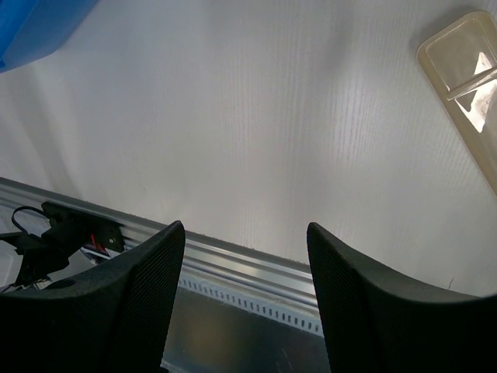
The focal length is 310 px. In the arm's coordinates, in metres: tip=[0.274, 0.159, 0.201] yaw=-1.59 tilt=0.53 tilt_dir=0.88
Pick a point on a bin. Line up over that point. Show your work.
Bin: pixel (31, 23)
Where the gripper would land: (328, 111)
Gap right in the image ≈ -0.253 m
Gap up in the image ≈ 0.074 m
Image right, in the arm's axes = (cos(yaw), sin(yaw)) = (cos(-1.59), sin(-1.59)) = (-0.019, -1.000)
Image up, in the arm's axes = (-sin(yaw), cos(yaw)) = (1.000, -0.019)
Move = gap right * image right + gap up * image up = -0.253 * (-0.019, -1.000) + 0.074 * (1.000, -0.019) = (0.079, 0.252) m
Target = tip + move = (0.274, 0.159) + (0.079, 0.252) = (0.353, 0.411) m
Length of the move = sqrt(0.079^2 + 0.252^2) = 0.264 m
Lined up already (within 0.02 m)? 0.264 >= 0.02, so no
